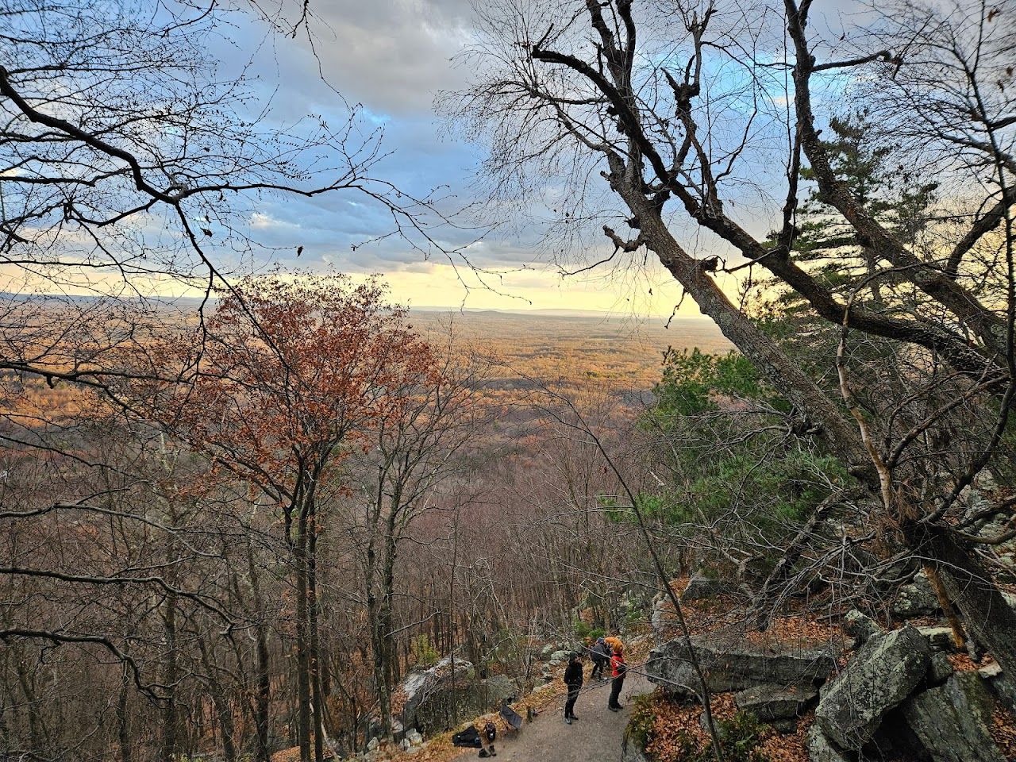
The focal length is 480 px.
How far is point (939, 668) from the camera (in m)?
4.844
